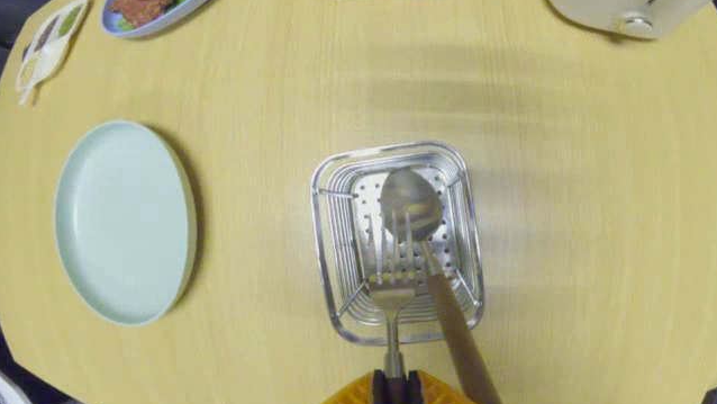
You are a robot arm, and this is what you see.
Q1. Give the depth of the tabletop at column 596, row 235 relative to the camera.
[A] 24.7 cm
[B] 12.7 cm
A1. [A]

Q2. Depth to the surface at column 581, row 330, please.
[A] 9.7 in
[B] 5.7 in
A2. [A]

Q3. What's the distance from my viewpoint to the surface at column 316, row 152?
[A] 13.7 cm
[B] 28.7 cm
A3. [B]

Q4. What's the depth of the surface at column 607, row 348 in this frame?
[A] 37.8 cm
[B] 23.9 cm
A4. [B]

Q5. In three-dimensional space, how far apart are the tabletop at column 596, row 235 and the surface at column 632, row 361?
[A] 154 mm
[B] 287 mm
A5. [A]

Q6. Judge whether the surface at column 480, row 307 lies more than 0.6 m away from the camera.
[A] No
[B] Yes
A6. [A]

